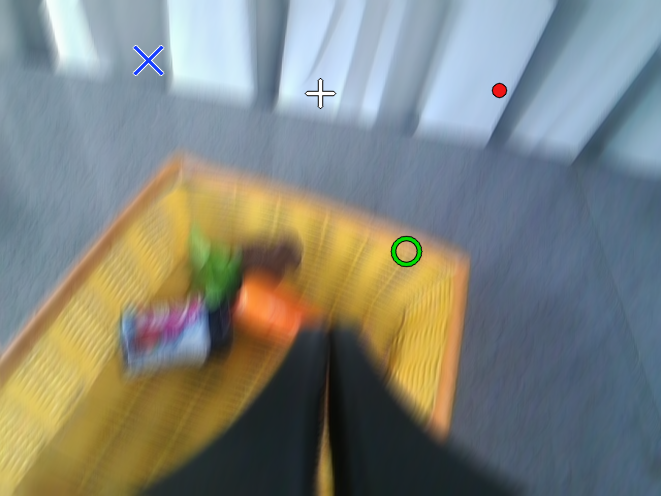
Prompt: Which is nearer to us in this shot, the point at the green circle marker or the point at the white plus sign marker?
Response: the point at the green circle marker

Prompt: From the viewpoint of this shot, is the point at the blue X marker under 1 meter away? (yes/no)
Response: yes

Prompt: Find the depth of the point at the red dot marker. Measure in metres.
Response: roughly 0.608 meters

